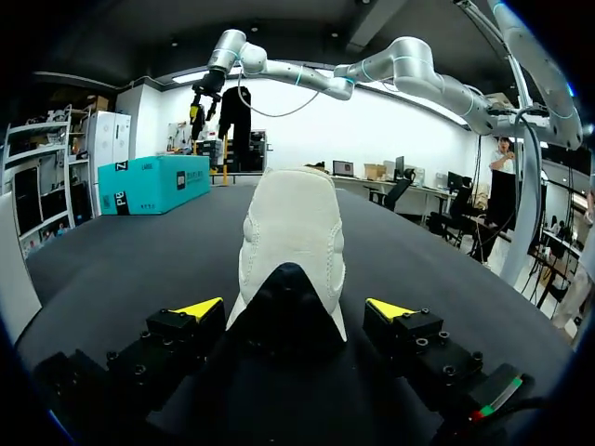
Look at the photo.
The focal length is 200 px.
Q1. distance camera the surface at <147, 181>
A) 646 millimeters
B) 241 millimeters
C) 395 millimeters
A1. C

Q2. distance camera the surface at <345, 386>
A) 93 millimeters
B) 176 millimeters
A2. A

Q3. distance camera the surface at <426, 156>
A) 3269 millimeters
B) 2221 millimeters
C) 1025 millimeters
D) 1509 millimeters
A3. A

